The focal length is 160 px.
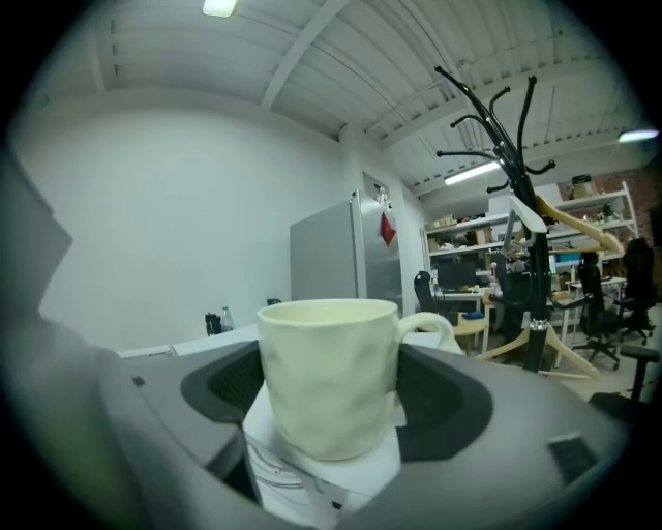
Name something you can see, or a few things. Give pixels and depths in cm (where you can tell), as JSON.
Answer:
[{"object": "coat rack", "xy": [507, 154]}, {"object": "cup", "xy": [331, 379], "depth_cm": 5.0}]

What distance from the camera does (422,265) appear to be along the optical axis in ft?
8.766

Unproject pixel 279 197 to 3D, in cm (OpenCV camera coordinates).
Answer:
(-37.7, -49.6, 109.6)

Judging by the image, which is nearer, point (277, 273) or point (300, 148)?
point (277, 273)

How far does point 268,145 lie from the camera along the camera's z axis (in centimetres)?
106.2

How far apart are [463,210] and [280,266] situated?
3.795 m

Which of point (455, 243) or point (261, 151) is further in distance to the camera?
point (455, 243)

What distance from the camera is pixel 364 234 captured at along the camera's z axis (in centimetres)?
64.9

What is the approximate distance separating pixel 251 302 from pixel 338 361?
39.48 inches

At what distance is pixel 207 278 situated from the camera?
75.6 cm

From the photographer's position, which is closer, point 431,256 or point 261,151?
point 261,151

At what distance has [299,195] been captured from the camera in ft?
3.948

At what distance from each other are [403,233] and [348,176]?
967 mm

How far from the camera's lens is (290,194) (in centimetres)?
115.2

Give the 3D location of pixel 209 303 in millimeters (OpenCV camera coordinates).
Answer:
(-685, 233, 745)

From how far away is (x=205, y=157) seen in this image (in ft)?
2.507

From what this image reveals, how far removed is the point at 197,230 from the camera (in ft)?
2.424

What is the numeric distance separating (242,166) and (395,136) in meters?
1.906
